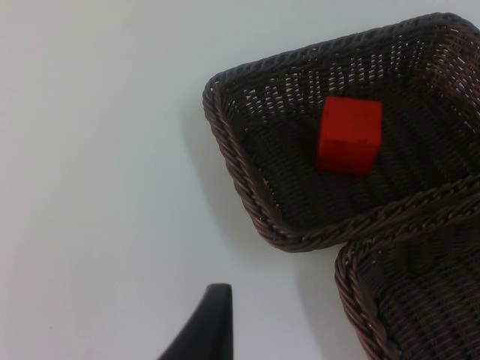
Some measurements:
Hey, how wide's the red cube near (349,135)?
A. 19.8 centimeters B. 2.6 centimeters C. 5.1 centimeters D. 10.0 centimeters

C

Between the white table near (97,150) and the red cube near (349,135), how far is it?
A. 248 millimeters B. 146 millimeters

A

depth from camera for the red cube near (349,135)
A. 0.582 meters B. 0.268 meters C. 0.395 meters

C

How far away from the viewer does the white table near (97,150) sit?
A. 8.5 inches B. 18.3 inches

B

